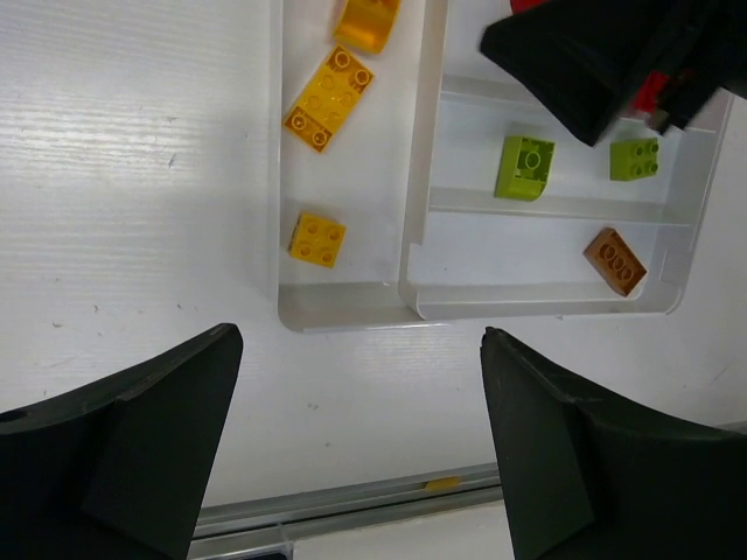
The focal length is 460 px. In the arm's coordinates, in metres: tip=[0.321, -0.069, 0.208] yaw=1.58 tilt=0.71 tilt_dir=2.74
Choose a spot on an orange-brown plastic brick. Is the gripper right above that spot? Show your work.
Orange-brown plastic brick: at (608, 253)
Spot straight below the gripper: (278, 247)
Error right in the image ~ 0.293 m
Error up in the image ~ -0.018 m
Image right, in the arm's axes = (cos(yaw), sin(yaw)) = (cos(1.58), sin(1.58)) = (-0.009, 1.000)
Image up, in the arm's axes = (-sin(yaw), cos(yaw)) = (-1.000, -0.009)
Move = error right * image right + error up * image up = 0.293 * (-0.009, 1.000) + (-0.018) * (-1.000, -0.009) = (0.015, 0.293) m
Goal = tip + move = (0.321, -0.069) + (0.015, 0.293) = (0.336, 0.224) m
Distance to move = sqrt(0.015**2 + 0.293**2) = 0.293 m
Lined up (within 0.02 m)? 0.293 >= 0.02, so no
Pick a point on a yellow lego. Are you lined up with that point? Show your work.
Yellow lego: at (320, 111)
Spot straight below the gripper: (278, 247)
Error right in the image ~ 0.028 m
Error up in the image ~ 0.090 m
Image right, in the arm's axes = (cos(yaw), sin(yaw)) = (cos(1.58), sin(1.58)) = (-0.009, 1.000)
Image up, in the arm's axes = (-sin(yaw), cos(yaw)) = (-1.000, -0.009)
Move = error right * image right + error up * image up = 0.028 * (-0.009, 1.000) + 0.090 * (-1.000, -0.009) = (-0.090, 0.027) m
Goal = tip + move = (0.321, -0.069) + (-0.090, 0.027) = (0.231, -0.042) m
Distance to move = sqrt((-0.090)**2 + 0.027**2) = 0.094 m
Lined up (within 0.02 m)? 0.094 >= 0.02, so no
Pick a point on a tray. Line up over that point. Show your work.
Tray: at (437, 250)
Spot straight below the gripper: (278, 247)
Error right in the image ~ 0.125 m
Error up in the image ~ -0.008 m
Image right, in the arm's axes = (cos(yaw), sin(yaw)) = (cos(1.58), sin(1.58)) = (-0.009, 1.000)
Image up, in the arm's axes = (-sin(yaw), cos(yaw)) = (-1.000, -0.009)
Move = error right * image right + error up * image up = 0.125 * (-0.009, 1.000) + (-0.008) * (-1.000, -0.009) = (0.007, 0.125) m
Goal = tip + move = (0.321, -0.069) + (0.007, 0.125) = (0.328, 0.056) m
Distance to move = sqrt(0.007**2 + 0.125**2) = 0.125 m
Lined up already (within 0.02 m)? 0.125 >= 0.02, so no
